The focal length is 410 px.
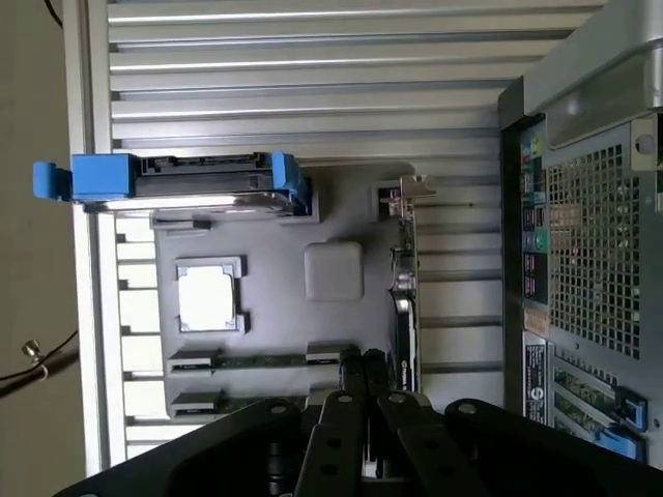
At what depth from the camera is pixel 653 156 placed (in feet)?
0.615

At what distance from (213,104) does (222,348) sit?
0.672 ft

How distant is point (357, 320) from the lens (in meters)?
0.335

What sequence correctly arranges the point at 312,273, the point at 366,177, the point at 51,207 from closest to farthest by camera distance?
the point at 312,273
the point at 366,177
the point at 51,207

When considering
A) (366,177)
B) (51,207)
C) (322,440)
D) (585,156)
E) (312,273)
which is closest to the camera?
(322,440)

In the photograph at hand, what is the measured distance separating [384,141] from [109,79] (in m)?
0.240

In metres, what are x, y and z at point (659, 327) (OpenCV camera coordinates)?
(0.153, 0.035, 0.187)

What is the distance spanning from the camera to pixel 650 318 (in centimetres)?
19.3

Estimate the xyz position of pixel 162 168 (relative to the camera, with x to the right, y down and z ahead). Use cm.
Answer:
(-7.8, -3.9, 18.7)

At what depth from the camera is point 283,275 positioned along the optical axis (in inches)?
13.16

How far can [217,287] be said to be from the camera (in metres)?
0.323

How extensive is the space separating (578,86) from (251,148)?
9.31 inches

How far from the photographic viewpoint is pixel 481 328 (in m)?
0.346

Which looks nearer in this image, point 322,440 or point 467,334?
point 322,440

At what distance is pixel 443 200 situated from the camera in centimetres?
34.3

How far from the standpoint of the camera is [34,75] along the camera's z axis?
4.045ft

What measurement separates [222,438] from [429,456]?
0.145ft

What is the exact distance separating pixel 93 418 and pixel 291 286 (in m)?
0.209

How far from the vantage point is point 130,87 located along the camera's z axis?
0.342 m

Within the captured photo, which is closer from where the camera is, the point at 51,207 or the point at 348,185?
the point at 348,185

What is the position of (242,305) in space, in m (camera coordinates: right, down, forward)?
(-0.072, 0.043, 0.335)

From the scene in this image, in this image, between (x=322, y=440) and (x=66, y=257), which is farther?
(x=66, y=257)
